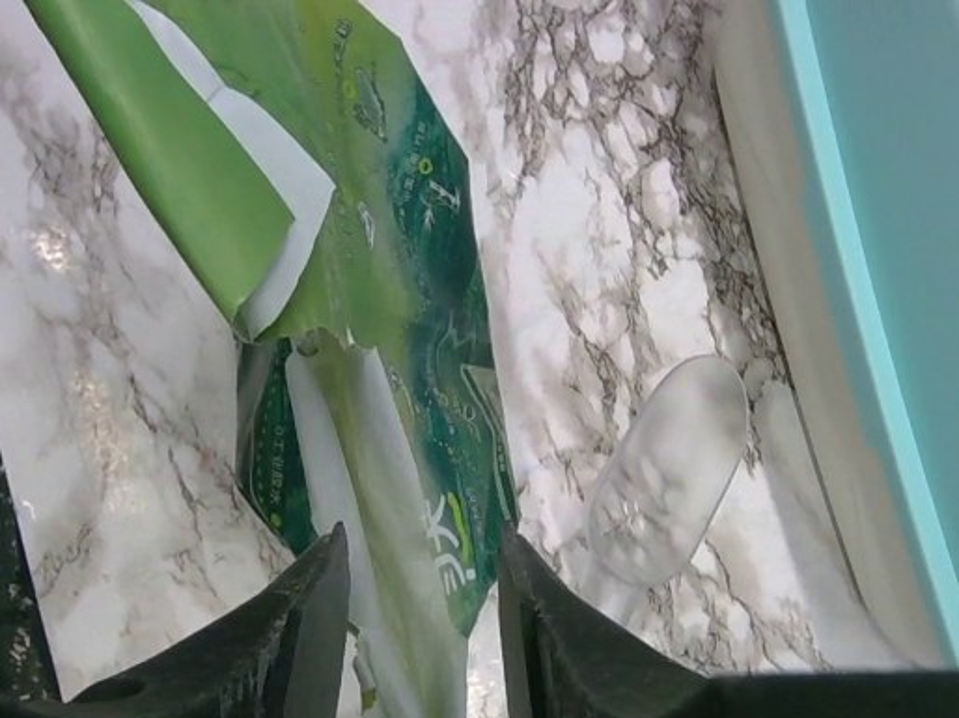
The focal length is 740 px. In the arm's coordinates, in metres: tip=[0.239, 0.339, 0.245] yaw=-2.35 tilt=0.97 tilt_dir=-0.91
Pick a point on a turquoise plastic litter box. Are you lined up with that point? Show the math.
Turquoise plastic litter box: pixel (885, 120)
Going straight down, the gripper lands at: (410, 544)
Offset right in the picture ≈ 0.210 m
Offset up in the picture ≈ 0.168 m
Picture right, in the arm's axes = (cos(yaw), sin(yaw)) = (cos(-2.35), sin(-2.35)) = (-0.703, -0.711)
Picture up, in the arm's axes = (-sin(yaw), cos(yaw)) = (0.711, -0.703)
Move = offset right × picture right + offset up × picture up = 0.210 × (-0.703, -0.711) + 0.168 × (0.711, -0.703) = (-0.028, -0.267) m
Target = tip + move = (0.239, 0.339) + (-0.028, -0.267) = (0.211, 0.072) m
Length of the move = √((-0.028)² + (-0.267)²) = 0.268 m
Lined up (within 0.02 m)? 0.268 ≥ 0.02, so no
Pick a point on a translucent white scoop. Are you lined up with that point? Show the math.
Translucent white scoop: pixel (665, 480)
Going straight down, the gripper lands at: (410, 544)
Offset right in the picture ≈ 0.168 m
Offset up in the picture ≈ 0.024 m
Picture right, in the arm's axes = (cos(yaw), sin(yaw)) = (cos(-2.35), sin(-2.35)) = (-0.703, -0.711)
Picture up, in the arm's axes = (-sin(yaw), cos(yaw)) = (0.711, -0.703)
Move = offset right × picture right + offset up × picture up = 0.168 × (-0.703, -0.711) + 0.024 × (0.711, -0.703) = (-0.101, -0.136) m
Target = tip + move = (0.239, 0.339) + (-0.101, -0.136) = (0.138, 0.203) m
Length of the move = √((-0.101)² + (-0.136)²) = 0.169 m
Lined up (within 0.02 m)? 0.169 ≥ 0.02, so no
